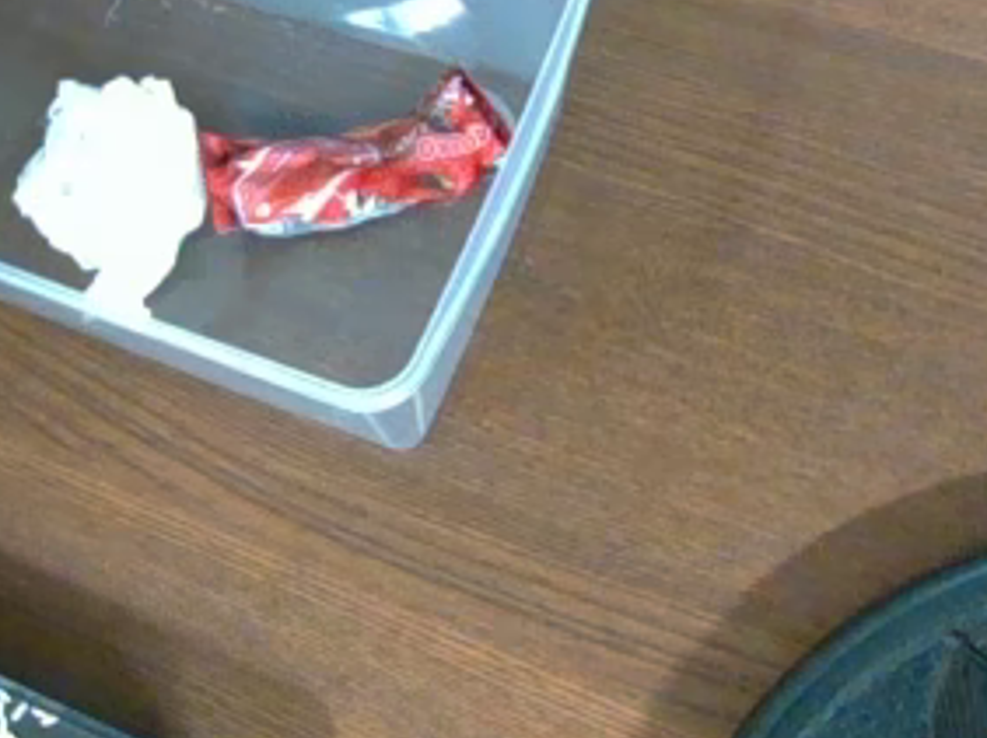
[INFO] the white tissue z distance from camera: 44.3 centimetres
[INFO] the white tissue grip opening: 7.3 centimetres
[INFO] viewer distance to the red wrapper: 43.2 centimetres
